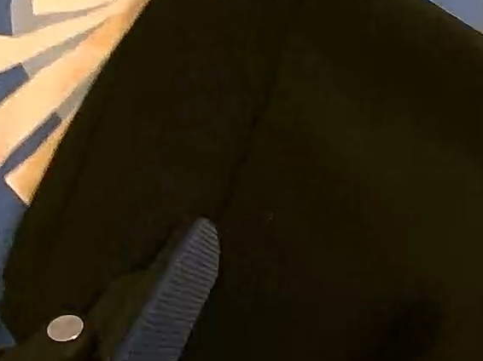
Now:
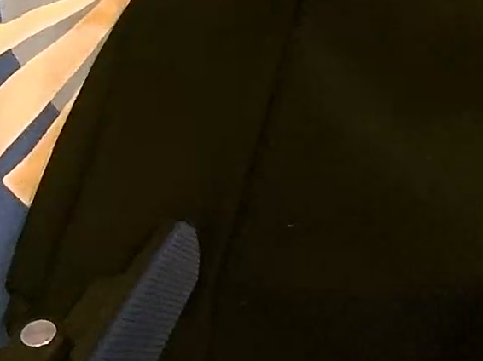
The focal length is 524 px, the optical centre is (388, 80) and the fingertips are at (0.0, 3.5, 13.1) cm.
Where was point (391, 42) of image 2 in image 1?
[363, 81]
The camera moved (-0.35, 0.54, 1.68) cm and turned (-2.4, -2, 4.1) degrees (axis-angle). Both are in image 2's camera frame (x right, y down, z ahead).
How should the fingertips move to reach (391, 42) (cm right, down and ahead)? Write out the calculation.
Same point in image 1: (363, 81)
Lens distortion: too large to triangulate
Estimated depth ≈ 16.1 cm
Right of the camera = (x − centre x) × depth ÷ focal length = (391 − 388) × 16.1 ÷ 524 = 0.1 cm
Down from the camera = (y − centre y) × depth ÷ focal length = (42 − 80) × 16.1 ÷ 524 = -1.2 cm
From the fingertips = (right, down, depth) − fingertips = (0.1, -1.2, 16.1) − (0.0, 3.5, 13.1) = (0.1, -4.7, 3.0) cm
Would the fingertips close on that exact spot? no
